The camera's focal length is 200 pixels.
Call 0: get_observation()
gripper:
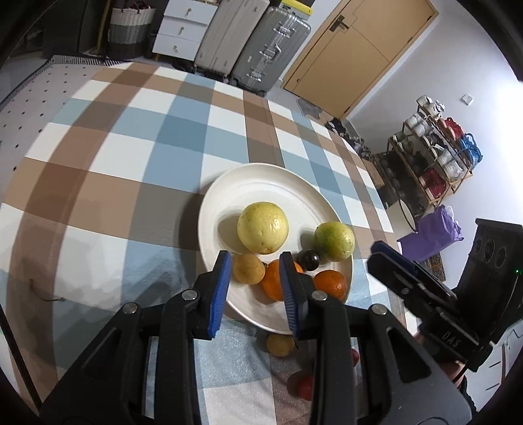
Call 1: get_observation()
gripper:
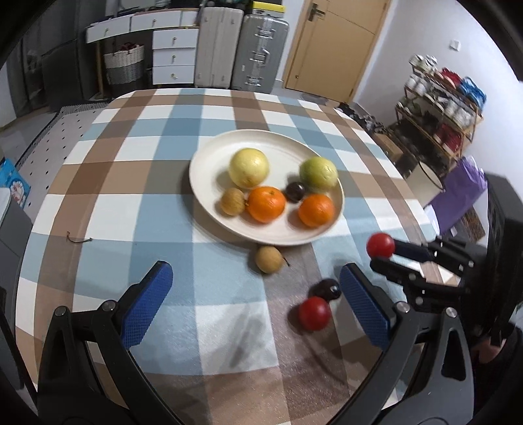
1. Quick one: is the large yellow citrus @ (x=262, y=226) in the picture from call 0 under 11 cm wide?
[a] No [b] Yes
[b]
